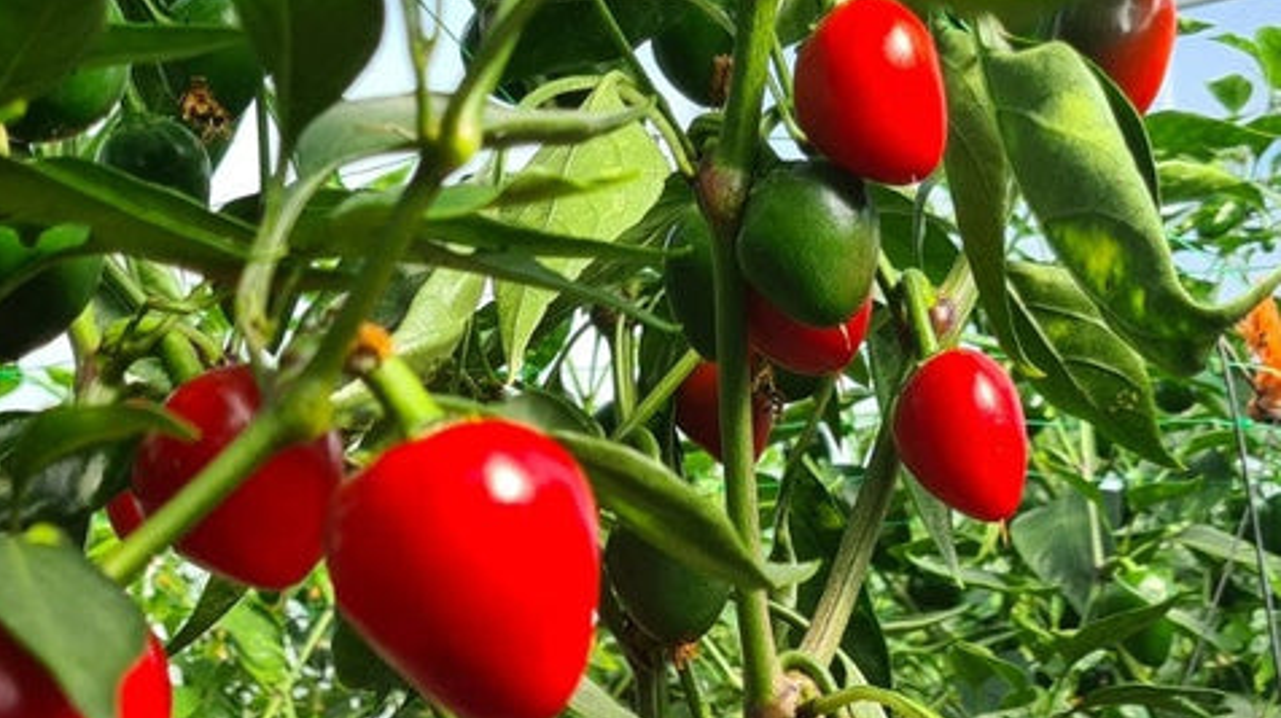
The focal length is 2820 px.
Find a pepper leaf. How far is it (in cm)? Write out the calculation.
Position in the image: (1102, 205)
Edges: (1007, 52), (1198, 369)
Span in the image = √((1198 - 1007)² + (369 - 52)²) = 370 px
True span ≈ 5.5 cm
Depth = focal length · true span / span in the image = 2820 · 5.5 / 370 = 41.9 cm
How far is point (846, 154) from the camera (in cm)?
45.4
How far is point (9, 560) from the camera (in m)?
0.290
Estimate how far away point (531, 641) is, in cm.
31.9
